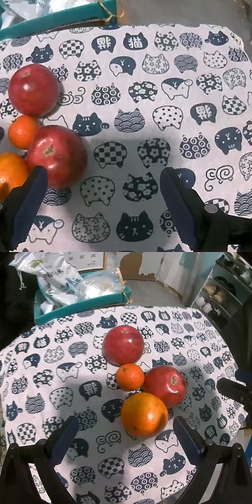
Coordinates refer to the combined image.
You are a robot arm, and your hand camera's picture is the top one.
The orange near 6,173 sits 6.2 inches from the camera.
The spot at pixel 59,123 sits 9.7 inches from the camera.
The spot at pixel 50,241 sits 6.9 inches from the camera.
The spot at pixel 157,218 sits 7.7 inches from the camera.
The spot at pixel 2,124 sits 9.4 inches from the camera.
